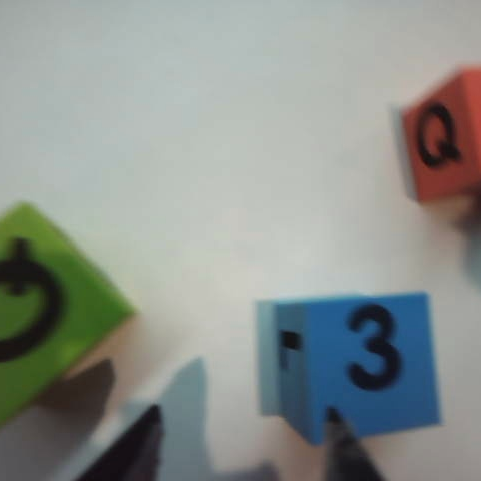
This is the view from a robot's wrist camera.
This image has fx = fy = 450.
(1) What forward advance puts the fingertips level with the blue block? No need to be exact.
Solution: About 60 millimetres, forward only.
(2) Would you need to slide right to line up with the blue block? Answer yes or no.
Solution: Yes.
